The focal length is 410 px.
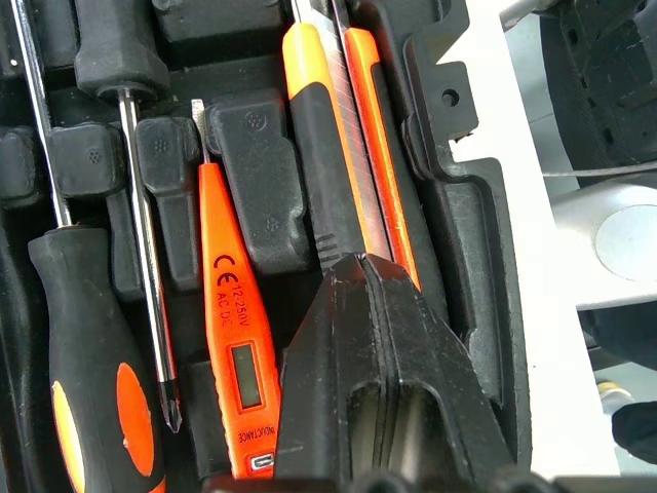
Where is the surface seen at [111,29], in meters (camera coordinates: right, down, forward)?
(-0.058, -0.058, 0.107)

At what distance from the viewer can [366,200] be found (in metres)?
0.113

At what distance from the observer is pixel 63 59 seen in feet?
0.389

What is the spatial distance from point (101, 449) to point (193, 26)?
11.6 cm

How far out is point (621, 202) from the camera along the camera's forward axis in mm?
265

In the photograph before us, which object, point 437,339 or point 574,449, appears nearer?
point 437,339

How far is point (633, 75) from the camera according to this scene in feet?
0.901

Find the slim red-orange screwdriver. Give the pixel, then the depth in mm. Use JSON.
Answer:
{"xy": [234, 340], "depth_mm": 109}

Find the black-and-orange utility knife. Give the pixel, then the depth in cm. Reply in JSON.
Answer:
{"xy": [344, 154], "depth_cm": 11.0}

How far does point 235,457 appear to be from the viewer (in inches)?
4.21

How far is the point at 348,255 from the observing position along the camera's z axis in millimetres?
102

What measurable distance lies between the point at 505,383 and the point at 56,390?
4.55 inches

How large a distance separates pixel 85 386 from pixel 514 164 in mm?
135

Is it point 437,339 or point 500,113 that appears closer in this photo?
point 437,339

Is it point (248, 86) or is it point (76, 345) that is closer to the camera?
point (76, 345)

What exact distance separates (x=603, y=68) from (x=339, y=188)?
301 millimetres

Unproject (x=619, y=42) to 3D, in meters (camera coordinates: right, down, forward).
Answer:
(0.197, -0.139, 0.275)

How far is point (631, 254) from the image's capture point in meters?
0.260

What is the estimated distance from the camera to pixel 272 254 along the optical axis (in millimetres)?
110
